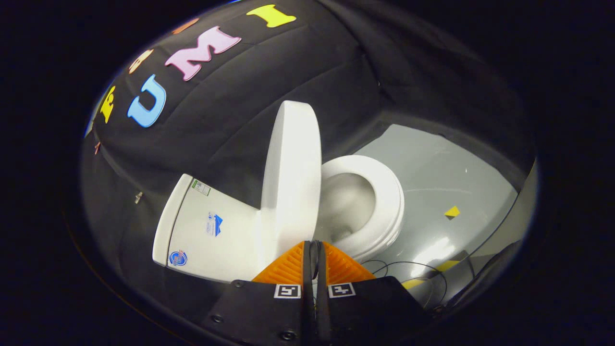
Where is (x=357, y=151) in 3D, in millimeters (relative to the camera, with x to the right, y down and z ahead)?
(319, -195, 1038)

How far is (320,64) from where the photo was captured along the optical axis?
0.59 meters

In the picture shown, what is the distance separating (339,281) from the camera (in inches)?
3.02

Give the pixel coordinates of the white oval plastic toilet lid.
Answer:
(292, 173)

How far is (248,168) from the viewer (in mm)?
912

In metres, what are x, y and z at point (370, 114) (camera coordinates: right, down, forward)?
(0.393, -0.472, 0.917)

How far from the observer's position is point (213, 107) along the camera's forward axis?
1.902 feet

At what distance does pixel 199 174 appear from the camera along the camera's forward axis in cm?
79.5

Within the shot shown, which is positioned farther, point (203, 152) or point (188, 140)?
point (203, 152)

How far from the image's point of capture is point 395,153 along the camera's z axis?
2.728 ft

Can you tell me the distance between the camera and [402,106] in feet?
2.54

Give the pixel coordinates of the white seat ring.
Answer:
[384,202]

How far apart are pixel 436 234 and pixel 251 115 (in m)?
1.07

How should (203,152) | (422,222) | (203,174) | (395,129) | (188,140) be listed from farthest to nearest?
(395,129) → (203,174) → (203,152) → (188,140) → (422,222)

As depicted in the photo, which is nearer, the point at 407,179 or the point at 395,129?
the point at 407,179

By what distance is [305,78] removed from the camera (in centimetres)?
63.7

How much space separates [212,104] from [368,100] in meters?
0.91

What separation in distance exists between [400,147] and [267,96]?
828 millimetres

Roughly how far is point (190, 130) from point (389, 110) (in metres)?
1.25

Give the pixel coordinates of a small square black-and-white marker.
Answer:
(288, 291)
